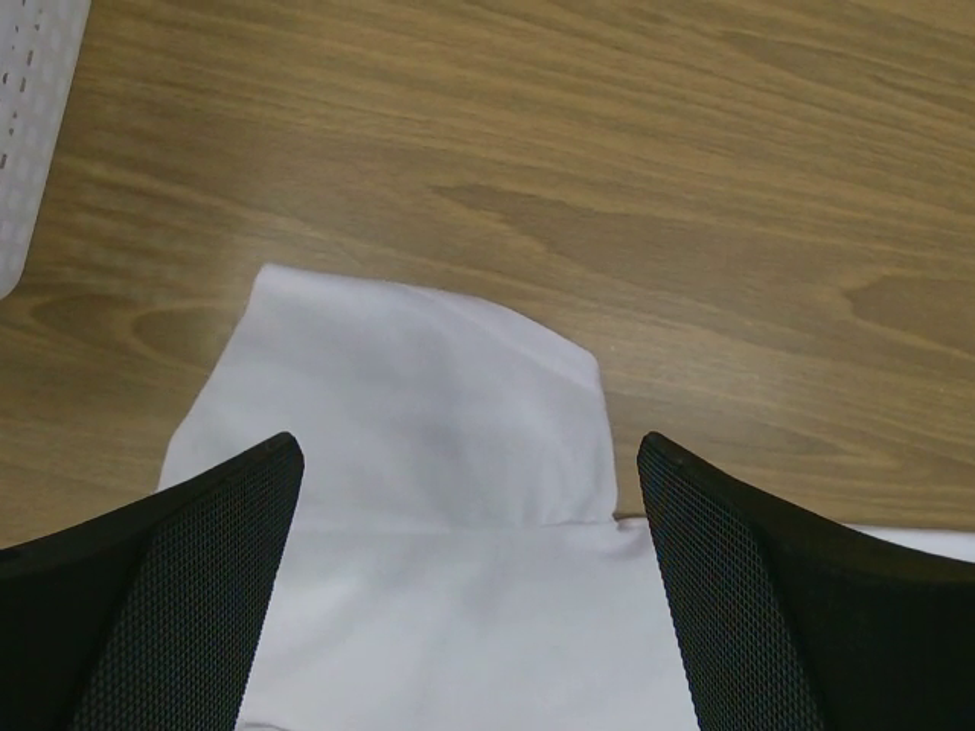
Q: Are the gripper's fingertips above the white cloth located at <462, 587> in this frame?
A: Yes.
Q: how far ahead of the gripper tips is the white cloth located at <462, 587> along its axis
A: 0.4 in or so.
